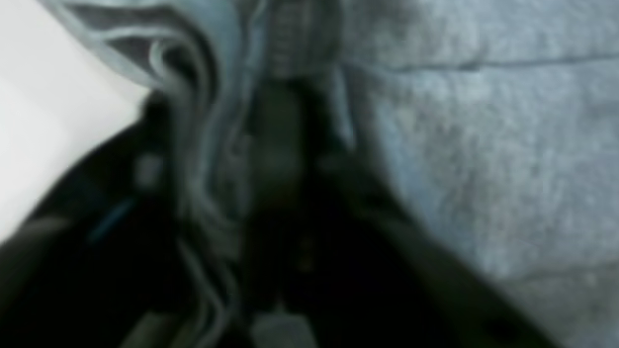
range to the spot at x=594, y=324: 16.2 centimetres
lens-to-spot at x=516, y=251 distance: 14.9 centimetres
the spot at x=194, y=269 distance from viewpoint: 10.3 centimetres
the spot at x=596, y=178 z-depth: 15.4 centimetres
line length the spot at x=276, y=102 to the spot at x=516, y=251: 8.2 centimetres
